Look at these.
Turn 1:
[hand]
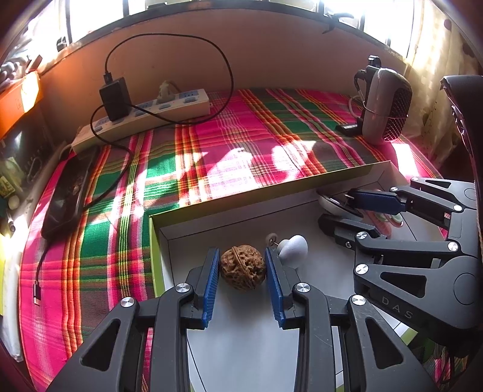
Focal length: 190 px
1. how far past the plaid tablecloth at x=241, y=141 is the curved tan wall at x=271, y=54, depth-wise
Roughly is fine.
3 inches
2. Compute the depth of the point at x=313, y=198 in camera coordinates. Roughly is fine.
6 inches
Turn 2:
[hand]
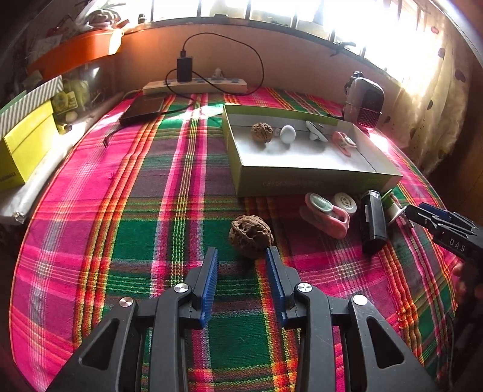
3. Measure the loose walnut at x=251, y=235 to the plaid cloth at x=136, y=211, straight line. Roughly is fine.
4 inches
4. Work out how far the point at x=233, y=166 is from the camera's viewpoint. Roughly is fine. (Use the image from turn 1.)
8 inches
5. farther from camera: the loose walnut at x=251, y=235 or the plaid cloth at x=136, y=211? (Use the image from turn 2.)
the plaid cloth
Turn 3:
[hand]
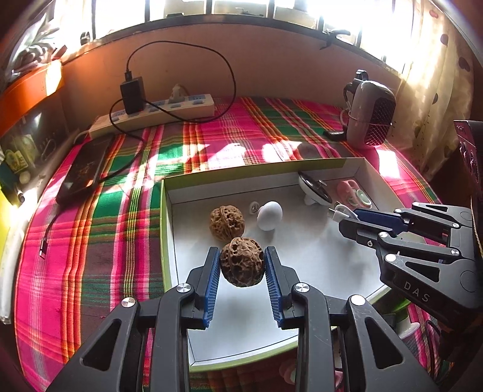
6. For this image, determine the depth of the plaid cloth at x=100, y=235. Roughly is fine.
6 inches
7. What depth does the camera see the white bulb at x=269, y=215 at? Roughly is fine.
6 inches
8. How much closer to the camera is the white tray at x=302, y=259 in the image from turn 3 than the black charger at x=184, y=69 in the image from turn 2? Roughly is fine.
8 inches
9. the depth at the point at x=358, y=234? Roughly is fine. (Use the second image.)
6 inches
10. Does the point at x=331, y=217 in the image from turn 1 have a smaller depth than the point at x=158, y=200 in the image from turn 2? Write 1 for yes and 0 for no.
1
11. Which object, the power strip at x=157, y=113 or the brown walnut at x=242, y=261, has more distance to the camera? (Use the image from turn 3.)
the power strip
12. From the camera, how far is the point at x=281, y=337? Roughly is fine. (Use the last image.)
4 inches
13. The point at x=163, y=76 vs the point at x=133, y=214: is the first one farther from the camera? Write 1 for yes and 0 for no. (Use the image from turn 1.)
1
